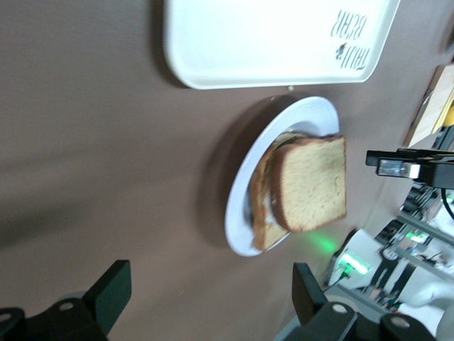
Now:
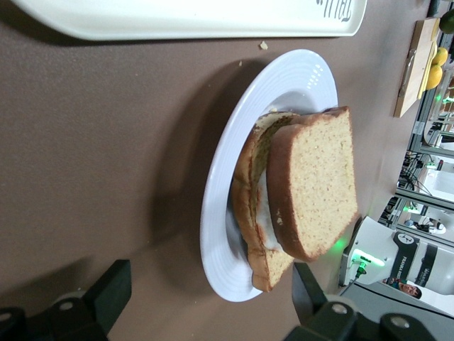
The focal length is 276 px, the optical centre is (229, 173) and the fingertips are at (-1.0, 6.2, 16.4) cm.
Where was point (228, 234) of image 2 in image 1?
[243, 208]
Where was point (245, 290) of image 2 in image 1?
[248, 246]
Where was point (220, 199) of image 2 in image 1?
[243, 184]
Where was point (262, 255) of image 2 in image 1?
[262, 226]
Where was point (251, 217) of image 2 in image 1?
[260, 199]
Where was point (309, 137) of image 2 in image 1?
[302, 152]
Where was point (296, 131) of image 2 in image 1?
[293, 147]
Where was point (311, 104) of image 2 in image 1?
[317, 130]
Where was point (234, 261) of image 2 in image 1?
[244, 226]
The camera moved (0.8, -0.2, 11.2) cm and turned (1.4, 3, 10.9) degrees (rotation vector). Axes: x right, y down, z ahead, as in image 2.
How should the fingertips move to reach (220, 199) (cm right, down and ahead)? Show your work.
Match in image 1: (243, 184)
Lens distortion: small, but the parallax is too slight for a reliable depth
Estimated depth ≈ 17.7 cm
Right of the camera = (x - centre x) × depth / focal length = (220 - 229) × 17.7 / 276 = -0.6 cm
Down from the camera = (y - centre y) × depth / focal length = (199 - 173) × 17.7 / 276 = 1.7 cm
Offset = (right, down, depth) - fingertips = (-0.6, 1.7, 17.7) - (-1.0, 6.2, 16.4) = (0.4, -4.5, 1.3) cm
Between the fingers? no
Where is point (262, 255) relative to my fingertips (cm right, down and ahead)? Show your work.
Match in image 1: (262, 226)
Lens distortion: small
Corrected for the turn = (262, 226) rotated by (-1.4, -3, -10.9) degrees = (258, 227)
Shift in y = 227 - 255 = -28 px
Pixels from centre = 227 - 173 = 54 px
Depth = (focal length × move down - pixels from centre × move ahead) / shift = (276 × (-0.2) - 54 × 11.2) / (-28) = (-55.2 - 604.8) / (-28) = -660 / (-28) = 23.6 cm
Right of the camera = (x - centre x) × depth / focal length = (262 - 229) × 23.6 / 276 = 2.8 cm
Down from the camera = (y - centre y) × depth / focal length = (255 - 173) × 23.6 / 276 = 7.0 cm
Offset = (right, down, depth) - fingertips = (2.8, 7.0, 23.6) - (-1.0, 6.2, 16.4) = (3.8, 0.8, 7.2) cm
Between the fingers? no
